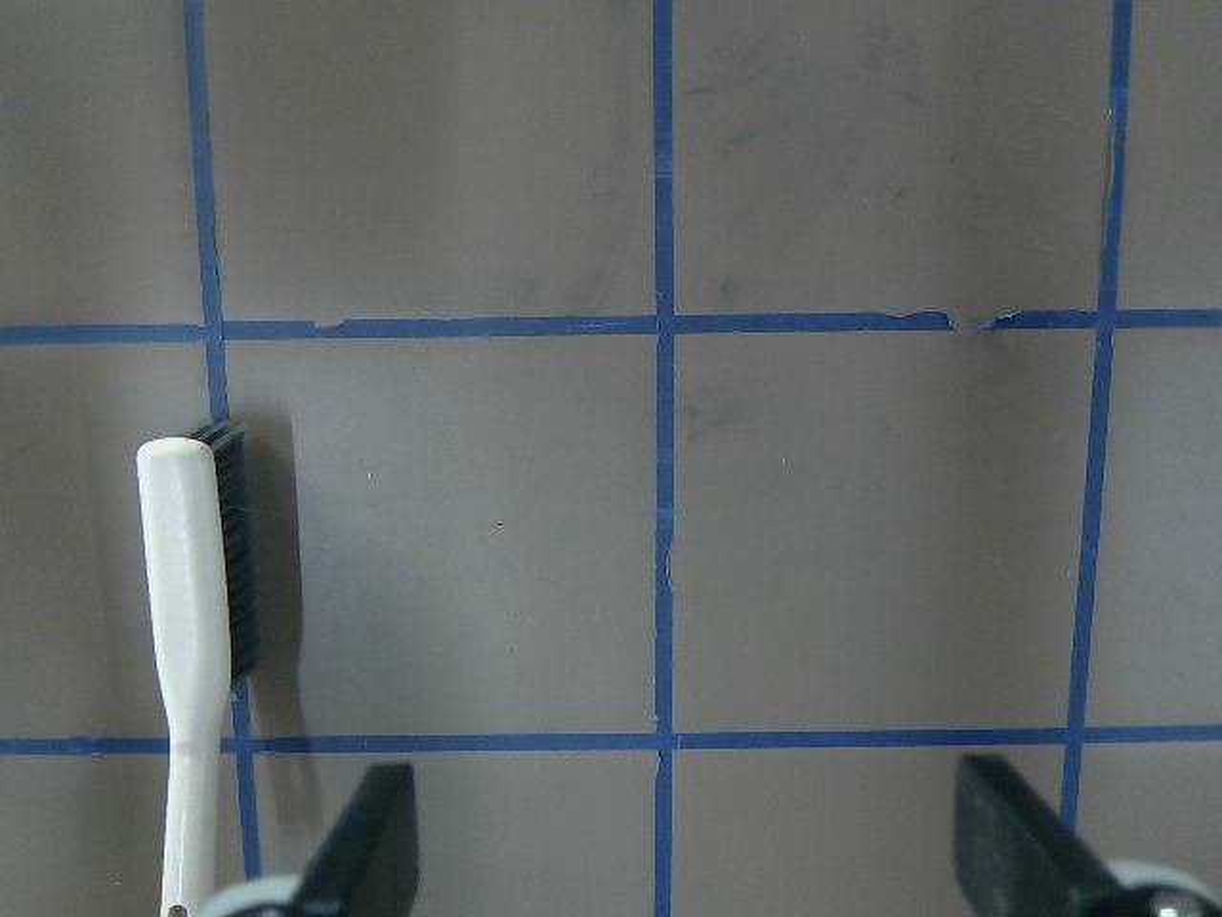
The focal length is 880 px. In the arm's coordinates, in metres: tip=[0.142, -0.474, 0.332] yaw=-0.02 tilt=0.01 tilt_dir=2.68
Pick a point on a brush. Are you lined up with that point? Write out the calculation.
Brush: at (193, 478)
Going straight down, the gripper lands at: (645, 510)
Offset right in the picture ≈ -0.222 m
Offset up in the picture ≈ 0.027 m
Picture right, in the arm's axes = (cos(yaw), sin(yaw)) = (cos(-0.02), sin(-0.02)) = (1.000, -0.020)
Picture up, in the arm's axes = (-sin(yaw), cos(yaw)) = (0.020, 1.000)
Move = offset right × picture right + offset up × picture up = -0.222 × (1.000, -0.020) + 0.027 × (0.020, 1.000) = (-0.221, 0.031) m
Goal = tip + move = (0.142, -0.474) + (-0.221, 0.031) = (-0.079, -0.443) m
Length of the move = √((-0.221)² + 0.031²) = 0.223 m
Lined up (within 0.02 m)? 0.223 ≥ 0.02, so no
